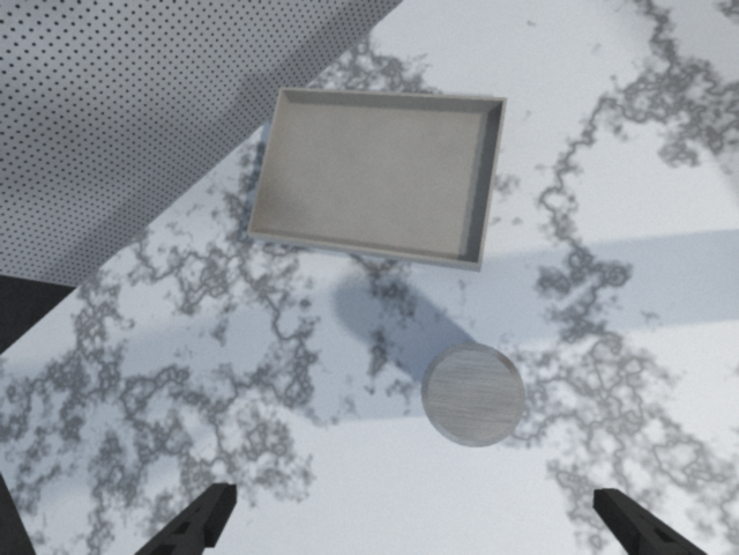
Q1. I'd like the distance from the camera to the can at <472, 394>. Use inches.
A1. 8.7

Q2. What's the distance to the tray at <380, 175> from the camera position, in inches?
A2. 15.5

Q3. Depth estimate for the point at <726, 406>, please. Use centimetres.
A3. 31.0

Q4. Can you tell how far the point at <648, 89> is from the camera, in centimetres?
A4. 35.9

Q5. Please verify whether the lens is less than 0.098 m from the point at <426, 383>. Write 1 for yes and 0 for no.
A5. 0

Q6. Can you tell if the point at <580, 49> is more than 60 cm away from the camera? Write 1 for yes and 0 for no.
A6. 0

